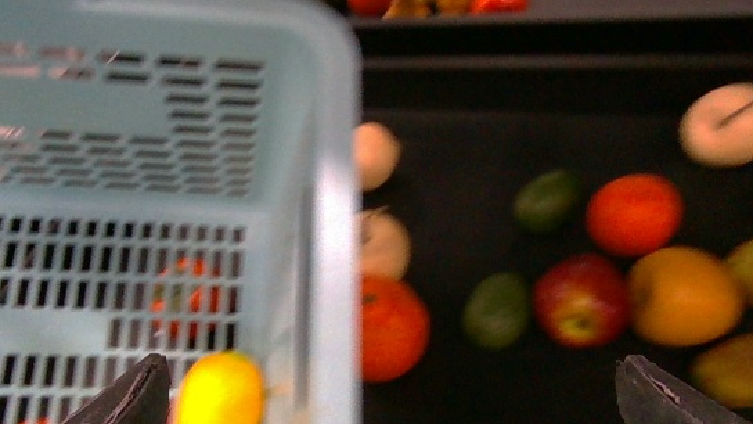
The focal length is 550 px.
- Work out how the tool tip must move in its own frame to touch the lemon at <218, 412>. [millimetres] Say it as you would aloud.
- Left by eighty-two millimetres, down by one hundred seventy-two millimetres and forward by one hundred fifty-five millimetres
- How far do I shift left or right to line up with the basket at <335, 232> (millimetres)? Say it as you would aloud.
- Left by eleven millimetres
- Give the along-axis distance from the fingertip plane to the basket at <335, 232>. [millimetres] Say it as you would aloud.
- One hundred fifteen millimetres
